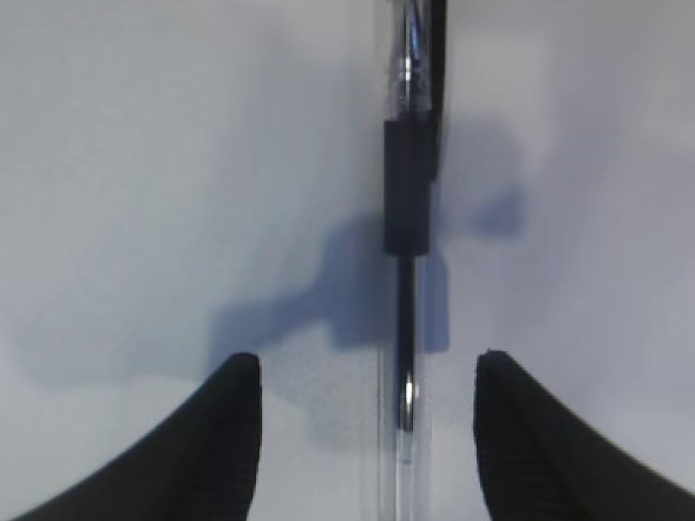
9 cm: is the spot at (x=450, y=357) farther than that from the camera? yes
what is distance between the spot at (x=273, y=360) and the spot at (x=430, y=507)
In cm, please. 5.6 cm
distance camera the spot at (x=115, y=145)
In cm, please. 12.2 cm
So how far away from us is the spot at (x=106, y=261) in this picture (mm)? 127 mm
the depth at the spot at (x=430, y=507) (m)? 0.149 m
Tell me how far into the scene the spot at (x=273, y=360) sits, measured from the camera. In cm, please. 13.6 cm
